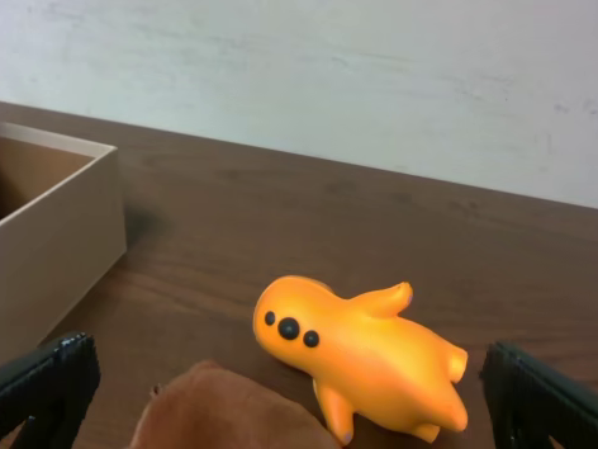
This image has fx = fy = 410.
- Turn this photo 90° to the right: does the orange toy at 381,364 end up above or below the brown soft toy at 212,411?
[a] above [b] below
- [b]
- Suppose someone exchanges the positions of the brown soft toy at 212,411 and the orange toy at 381,364; where would the orange toy at 381,364 sit relative to the brown soft toy at 212,411 in the photo, right or left?
[a] right [b] left
- [b]
